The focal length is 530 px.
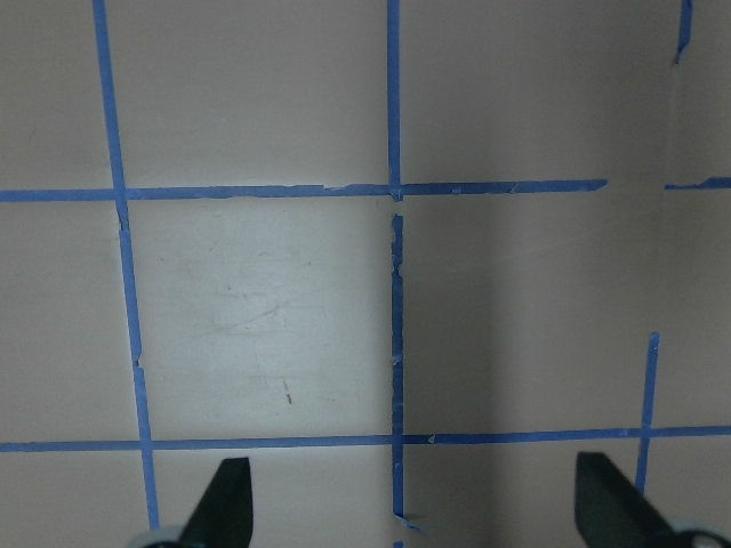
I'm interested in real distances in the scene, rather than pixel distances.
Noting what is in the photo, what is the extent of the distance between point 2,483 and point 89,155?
1.089 ft

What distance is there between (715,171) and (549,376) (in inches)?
9.09

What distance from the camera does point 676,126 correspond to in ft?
1.492

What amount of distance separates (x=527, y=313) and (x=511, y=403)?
0.089m

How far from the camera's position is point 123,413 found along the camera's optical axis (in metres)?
0.502

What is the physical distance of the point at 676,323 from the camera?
493 mm

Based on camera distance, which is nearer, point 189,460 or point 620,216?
point 620,216

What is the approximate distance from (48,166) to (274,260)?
207mm

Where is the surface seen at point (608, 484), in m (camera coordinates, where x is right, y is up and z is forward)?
(0.054, -0.049, 0.123)

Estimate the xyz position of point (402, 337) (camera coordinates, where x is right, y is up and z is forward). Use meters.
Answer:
(0.026, -0.060, 0.491)

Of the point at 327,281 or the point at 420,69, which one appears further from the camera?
the point at 327,281

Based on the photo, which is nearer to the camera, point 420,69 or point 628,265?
point 420,69

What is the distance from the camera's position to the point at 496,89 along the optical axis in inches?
17.55

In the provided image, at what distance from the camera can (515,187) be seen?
0.464 m

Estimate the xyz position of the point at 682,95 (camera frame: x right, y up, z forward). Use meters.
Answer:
(0.260, 0.150, 0.449)

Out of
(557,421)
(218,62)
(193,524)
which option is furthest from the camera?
(557,421)

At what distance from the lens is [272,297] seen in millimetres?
481

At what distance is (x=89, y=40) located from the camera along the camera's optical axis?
1.416 feet

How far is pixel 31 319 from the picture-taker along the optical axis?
48.1 cm

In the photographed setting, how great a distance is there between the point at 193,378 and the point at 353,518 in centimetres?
21.0

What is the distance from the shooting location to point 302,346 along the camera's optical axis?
0.491 m

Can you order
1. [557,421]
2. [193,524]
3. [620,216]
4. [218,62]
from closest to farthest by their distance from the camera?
[193,524], [218,62], [620,216], [557,421]

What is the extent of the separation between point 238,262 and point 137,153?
0.124m
